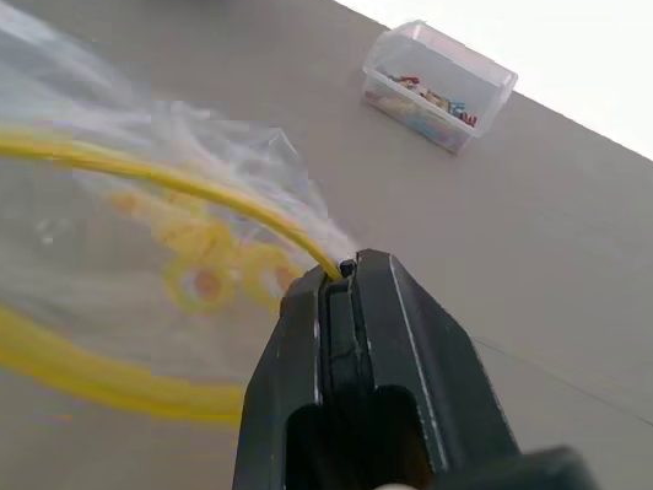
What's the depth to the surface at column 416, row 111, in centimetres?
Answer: 38.6
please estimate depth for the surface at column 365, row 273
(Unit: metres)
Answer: 0.080
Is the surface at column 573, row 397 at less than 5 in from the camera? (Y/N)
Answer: N.
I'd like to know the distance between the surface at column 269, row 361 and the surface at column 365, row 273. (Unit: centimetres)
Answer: 2.1
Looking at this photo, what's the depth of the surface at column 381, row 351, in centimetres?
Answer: 6.4
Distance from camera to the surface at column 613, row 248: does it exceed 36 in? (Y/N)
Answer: N.
